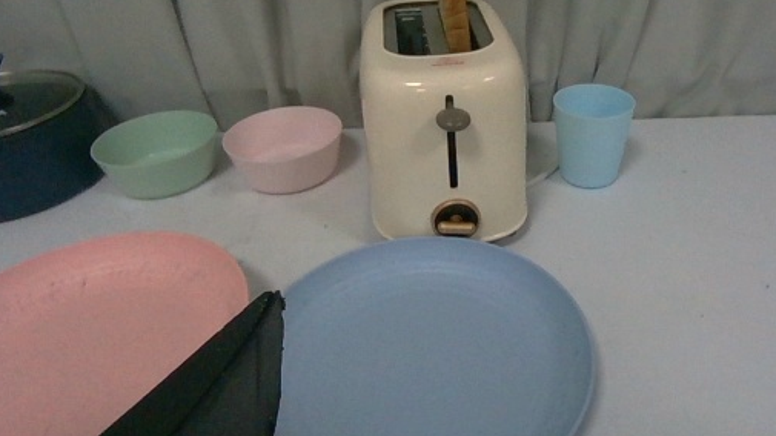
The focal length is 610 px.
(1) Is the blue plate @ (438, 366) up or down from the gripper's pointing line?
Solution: For pointing at the blue plate @ (438, 366), the required vertical shift in the gripper frame is down.
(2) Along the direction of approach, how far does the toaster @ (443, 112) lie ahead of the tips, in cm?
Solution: Approx. 31.9 centimeters.
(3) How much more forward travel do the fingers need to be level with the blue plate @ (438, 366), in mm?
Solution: Something like 211 millimeters.
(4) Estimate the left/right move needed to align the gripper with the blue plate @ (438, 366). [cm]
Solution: About 2.2 centimeters to the left.
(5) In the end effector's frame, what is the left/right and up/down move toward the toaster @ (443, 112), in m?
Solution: The in-plane displacement from the gripper axis to the toaster @ (443, 112) amounts to 0.020 meters to the left and 0.121 meters down.
